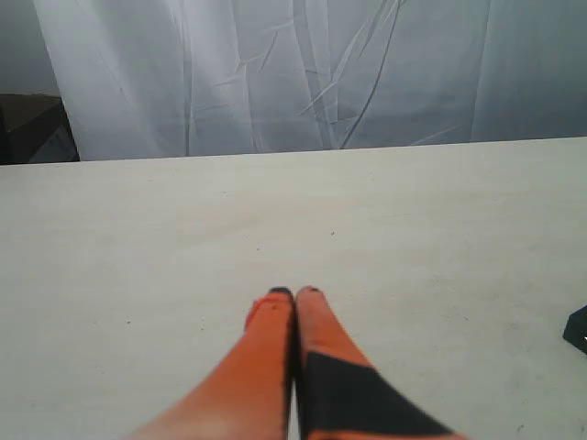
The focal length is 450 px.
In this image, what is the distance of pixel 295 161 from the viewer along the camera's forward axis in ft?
2.23

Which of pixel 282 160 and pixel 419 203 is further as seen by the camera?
pixel 282 160

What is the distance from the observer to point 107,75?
2.485 ft

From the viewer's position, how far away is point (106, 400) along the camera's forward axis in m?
0.33

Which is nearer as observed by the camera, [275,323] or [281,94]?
[275,323]

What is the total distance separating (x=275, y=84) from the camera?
79.4cm

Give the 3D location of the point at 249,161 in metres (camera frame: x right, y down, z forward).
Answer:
(-0.066, -0.058, 0.685)

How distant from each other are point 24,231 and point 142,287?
0.645ft

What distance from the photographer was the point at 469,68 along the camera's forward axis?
79.2cm

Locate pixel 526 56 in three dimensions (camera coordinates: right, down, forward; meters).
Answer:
(0.403, -0.247, 0.786)

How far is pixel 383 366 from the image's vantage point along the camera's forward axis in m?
0.34

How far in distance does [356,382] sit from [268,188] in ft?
1.75

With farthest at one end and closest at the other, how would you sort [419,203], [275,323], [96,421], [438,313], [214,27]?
1. [214,27]
2. [419,203]
3. [438,313]
4. [96,421]
5. [275,323]

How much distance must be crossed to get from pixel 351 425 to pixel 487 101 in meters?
0.86

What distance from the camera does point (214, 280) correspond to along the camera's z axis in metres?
0.44

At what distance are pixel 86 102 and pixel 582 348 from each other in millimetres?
765

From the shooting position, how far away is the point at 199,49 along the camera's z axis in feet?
2.48
